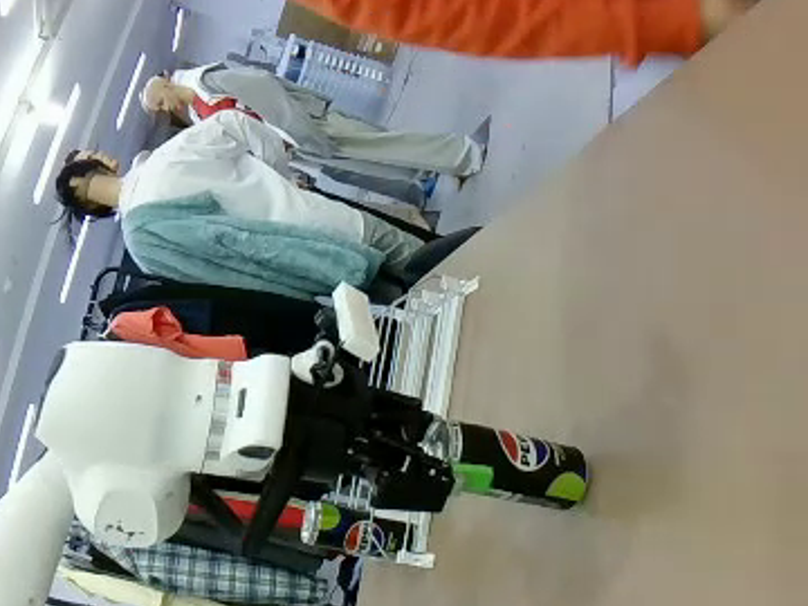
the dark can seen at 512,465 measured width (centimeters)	5.2
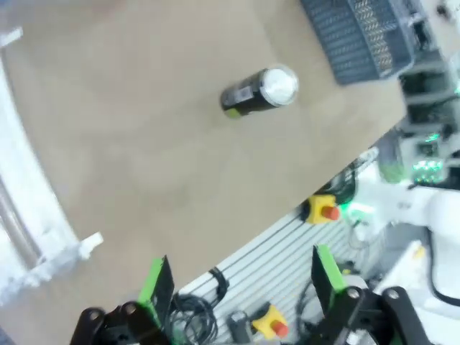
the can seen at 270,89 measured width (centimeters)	5.0
